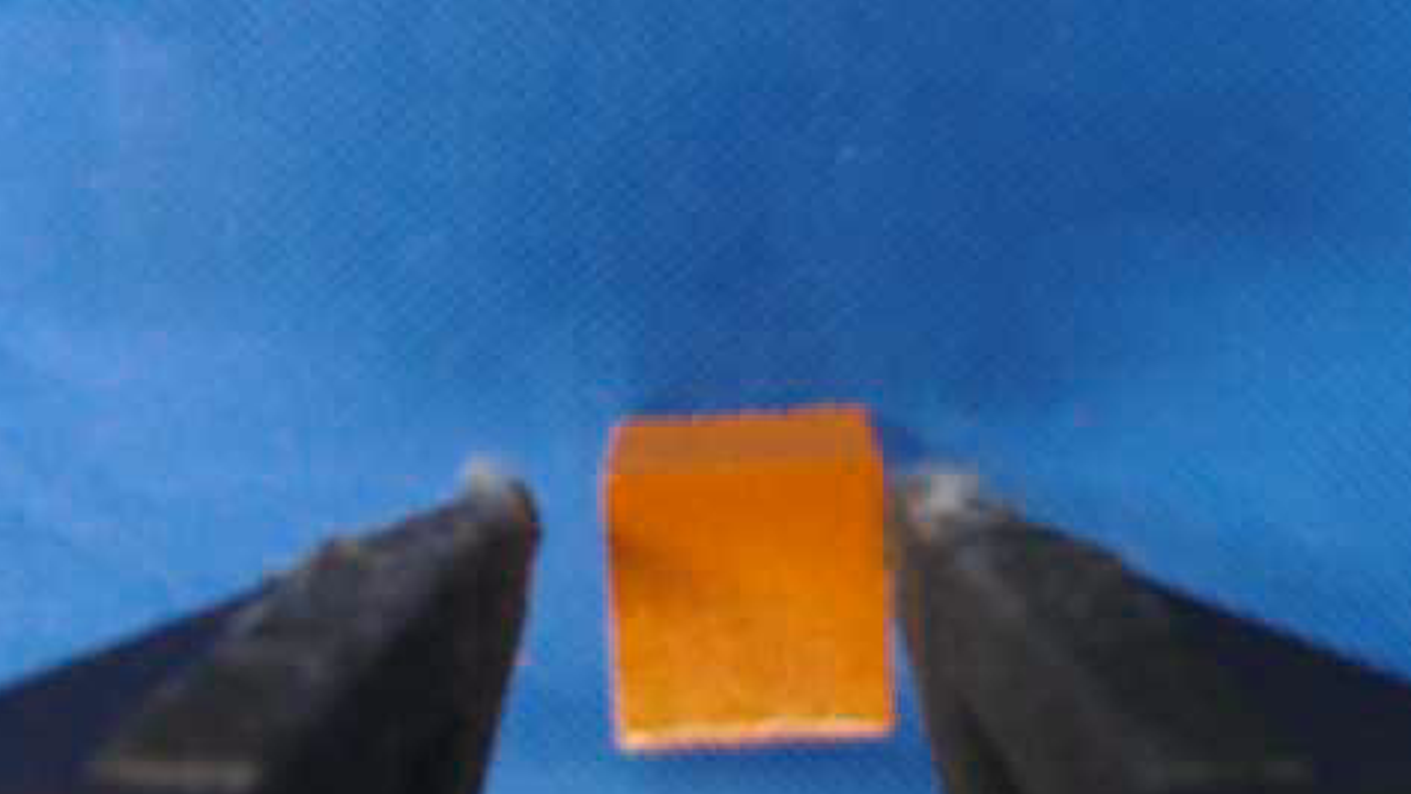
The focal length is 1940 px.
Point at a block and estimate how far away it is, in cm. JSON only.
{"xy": [747, 577], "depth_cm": 17.2}
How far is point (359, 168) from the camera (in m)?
0.187
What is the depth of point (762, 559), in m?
0.171
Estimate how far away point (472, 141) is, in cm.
18.6
